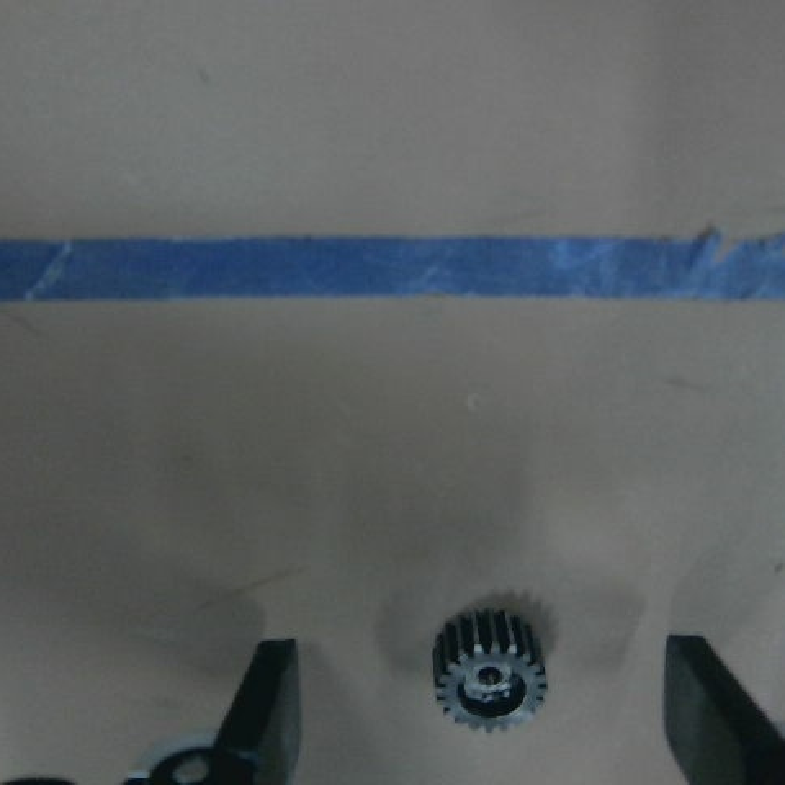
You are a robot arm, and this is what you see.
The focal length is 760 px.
fingertips—the smaller black gear located at <489, 671> distance? A rough figure will do. Tell me briefly. Looks like 1 centimeter.
